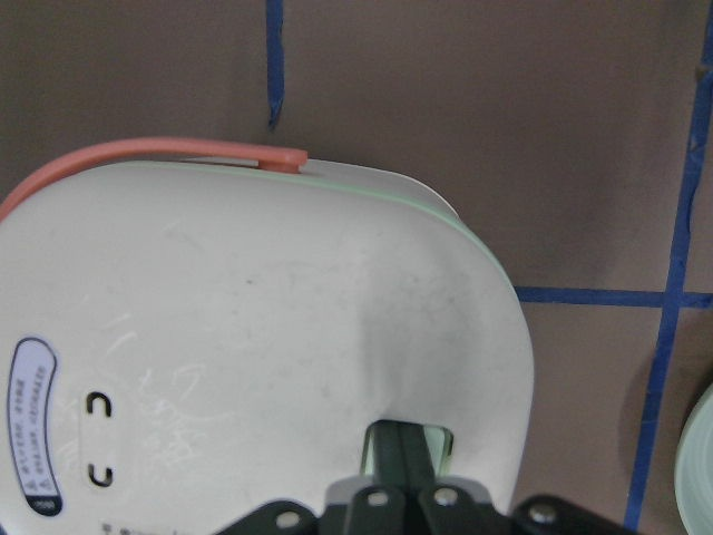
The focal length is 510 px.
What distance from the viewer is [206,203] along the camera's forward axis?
14.7cm

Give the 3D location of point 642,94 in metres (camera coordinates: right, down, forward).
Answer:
(0.157, -0.095, 0.288)

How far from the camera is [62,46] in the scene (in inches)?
12.20

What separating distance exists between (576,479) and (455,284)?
28.1 cm

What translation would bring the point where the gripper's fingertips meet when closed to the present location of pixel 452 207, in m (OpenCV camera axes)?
(0.044, -0.094, 0.154)

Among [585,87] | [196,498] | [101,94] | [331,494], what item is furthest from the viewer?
[101,94]

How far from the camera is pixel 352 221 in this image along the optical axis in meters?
0.143

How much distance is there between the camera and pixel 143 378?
151mm

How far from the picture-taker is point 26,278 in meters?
0.150

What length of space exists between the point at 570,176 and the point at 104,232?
0.834 ft

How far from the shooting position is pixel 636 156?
0.974 ft

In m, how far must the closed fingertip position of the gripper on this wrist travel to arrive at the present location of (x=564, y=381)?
0.214

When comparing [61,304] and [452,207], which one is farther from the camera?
[452,207]

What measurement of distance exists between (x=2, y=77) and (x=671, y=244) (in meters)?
0.422

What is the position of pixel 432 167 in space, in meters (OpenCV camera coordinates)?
(0.042, -0.058, 0.309)

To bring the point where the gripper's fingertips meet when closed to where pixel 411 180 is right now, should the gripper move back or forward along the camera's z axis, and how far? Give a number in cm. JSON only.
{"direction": "forward", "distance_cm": 14.6}

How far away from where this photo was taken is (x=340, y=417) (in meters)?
0.149

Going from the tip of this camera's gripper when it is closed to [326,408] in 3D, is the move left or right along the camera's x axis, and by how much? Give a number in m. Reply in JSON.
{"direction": "left", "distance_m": 0.021}

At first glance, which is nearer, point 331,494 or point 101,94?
point 331,494

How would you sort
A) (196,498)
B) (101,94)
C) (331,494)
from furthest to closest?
(101,94)
(196,498)
(331,494)

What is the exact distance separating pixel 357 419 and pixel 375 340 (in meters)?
0.025

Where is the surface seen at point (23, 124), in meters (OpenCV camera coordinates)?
(-0.215, -0.089, 0.324)

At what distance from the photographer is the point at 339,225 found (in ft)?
0.470

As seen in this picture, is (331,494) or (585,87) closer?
(331,494)

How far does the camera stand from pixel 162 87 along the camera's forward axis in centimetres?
31.1

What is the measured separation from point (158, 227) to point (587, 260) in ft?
0.847

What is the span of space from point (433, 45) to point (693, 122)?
153 millimetres
